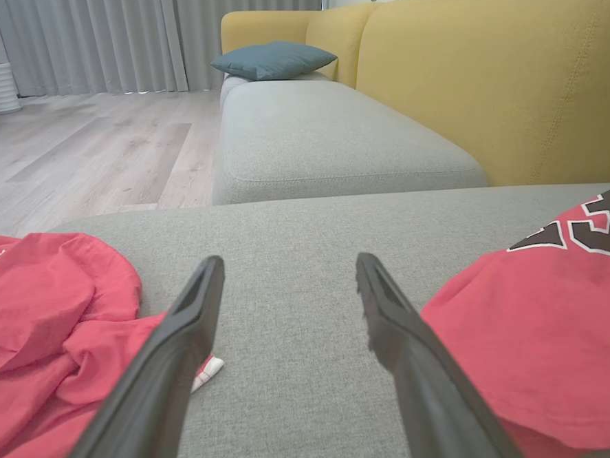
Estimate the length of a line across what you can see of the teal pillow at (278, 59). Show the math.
Physical span ≈ 65.2 cm
Opposite edges: (212, 62), (336, 58)
Apparent span = √((336 − 212)² + (62 − 58)²) = 124 px
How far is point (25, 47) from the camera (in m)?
3.067
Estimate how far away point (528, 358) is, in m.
0.205
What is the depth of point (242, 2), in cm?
316.2
